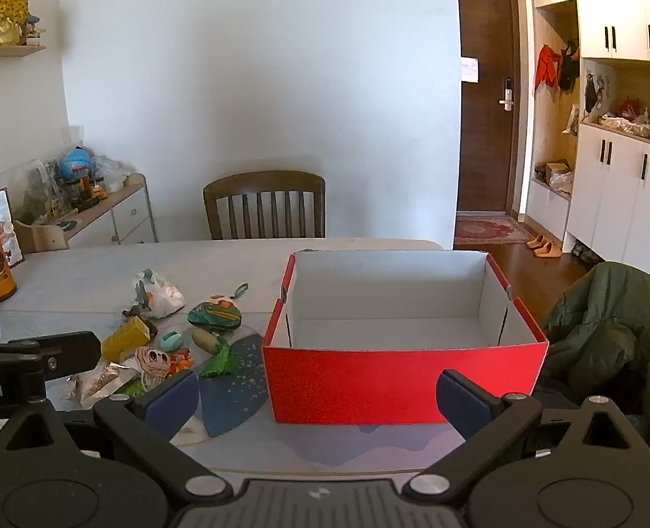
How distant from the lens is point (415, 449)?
1.143 feet

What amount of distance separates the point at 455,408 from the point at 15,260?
1167 millimetres

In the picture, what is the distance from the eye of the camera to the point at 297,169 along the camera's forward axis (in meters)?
1.475

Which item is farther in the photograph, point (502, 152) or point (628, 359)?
point (502, 152)

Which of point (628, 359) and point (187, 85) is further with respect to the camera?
point (187, 85)

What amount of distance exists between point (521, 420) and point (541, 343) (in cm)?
30.2

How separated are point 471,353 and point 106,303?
629 millimetres

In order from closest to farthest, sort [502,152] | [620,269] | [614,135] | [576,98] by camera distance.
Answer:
[620,269], [614,135], [576,98], [502,152]

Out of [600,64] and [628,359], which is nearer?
[628,359]

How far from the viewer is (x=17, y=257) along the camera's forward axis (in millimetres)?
826

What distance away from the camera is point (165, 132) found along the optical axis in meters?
1.391

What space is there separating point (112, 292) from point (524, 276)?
229.0 centimetres

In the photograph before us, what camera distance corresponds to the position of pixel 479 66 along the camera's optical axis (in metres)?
2.636

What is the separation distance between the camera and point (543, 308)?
1.874m

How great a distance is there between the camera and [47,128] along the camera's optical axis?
46.49 inches

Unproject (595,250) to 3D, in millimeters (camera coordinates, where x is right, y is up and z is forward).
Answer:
(1777, 110, 2055)

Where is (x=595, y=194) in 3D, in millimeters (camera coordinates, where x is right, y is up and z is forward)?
(1746, 473, 1986)

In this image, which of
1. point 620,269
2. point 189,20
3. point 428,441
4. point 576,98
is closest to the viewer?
point 428,441

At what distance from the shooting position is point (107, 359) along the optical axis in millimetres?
463

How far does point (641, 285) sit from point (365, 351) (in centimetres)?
64.2

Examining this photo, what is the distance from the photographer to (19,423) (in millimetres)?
60

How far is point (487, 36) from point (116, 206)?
296.2 centimetres

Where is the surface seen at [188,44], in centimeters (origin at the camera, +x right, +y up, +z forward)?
(-52.5, 86.2, 123.9)
